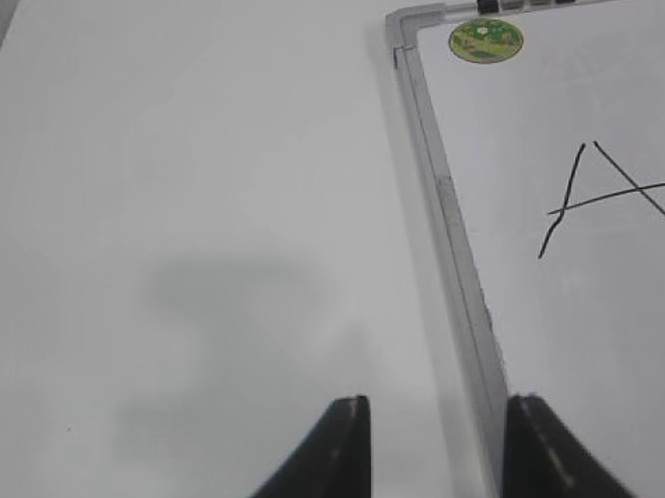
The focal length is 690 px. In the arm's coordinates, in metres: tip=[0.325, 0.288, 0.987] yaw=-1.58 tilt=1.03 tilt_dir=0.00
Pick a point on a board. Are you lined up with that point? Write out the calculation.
Board: at (592, 330)
Going straight down, the gripper lands: below the picture
Error right in the picture ≈ 0.082 m
Error up in the picture ≈ 0.151 m
Picture right, in the arm's axes = (cos(yaw), sin(yaw)) = (cos(-1.58), sin(-1.58)) = (-0.009, -1.000)
Picture up, in the arm's axes = (-sin(yaw), cos(yaw)) = (1.000, -0.009)
Move = error right × picture right + error up × picture up = 0.082 × (-0.009, -1.000) + 0.151 × (1.000, -0.009) = (0.150, -0.083) m
New position = tip + move = (0.325, 0.288) + (0.150, -0.083) = (0.475, 0.205) m
Distance to move = √(0.150² + (-0.083)²) = 0.171 m
Lined up (within 0.02 m)? 0.171 ≥ 0.02, so no
